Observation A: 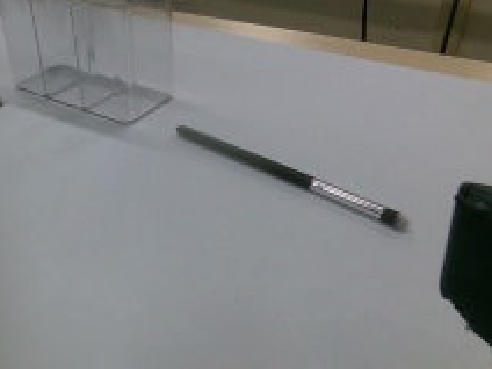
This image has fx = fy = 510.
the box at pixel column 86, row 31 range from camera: 31.7 cm
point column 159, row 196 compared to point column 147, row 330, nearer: Point column 147, row 330
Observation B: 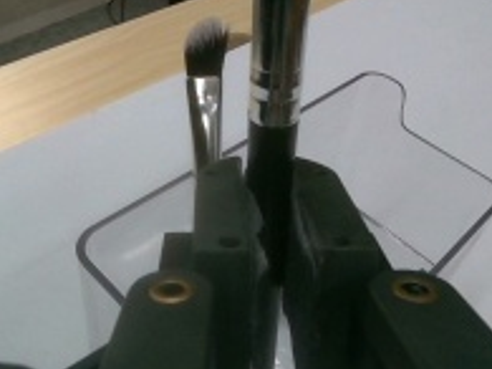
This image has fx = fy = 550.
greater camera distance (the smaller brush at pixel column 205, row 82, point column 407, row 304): The smaller brush at pixel column 205, row 82
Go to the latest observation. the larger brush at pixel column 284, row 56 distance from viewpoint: 8.2 cm
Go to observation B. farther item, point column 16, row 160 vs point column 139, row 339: Point column 16, row 160
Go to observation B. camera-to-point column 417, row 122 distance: 35.3 cm
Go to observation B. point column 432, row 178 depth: 19.6 cm
